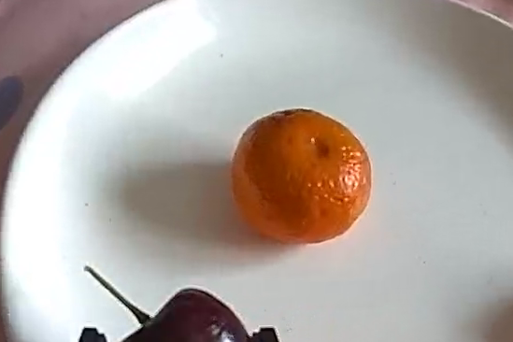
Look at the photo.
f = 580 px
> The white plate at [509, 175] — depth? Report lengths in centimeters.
21.1cm
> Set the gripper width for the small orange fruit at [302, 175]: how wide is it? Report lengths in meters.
0.044m
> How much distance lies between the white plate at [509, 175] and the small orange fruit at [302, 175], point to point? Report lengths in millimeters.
111mm
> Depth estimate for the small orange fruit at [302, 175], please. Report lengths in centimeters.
16.8cm
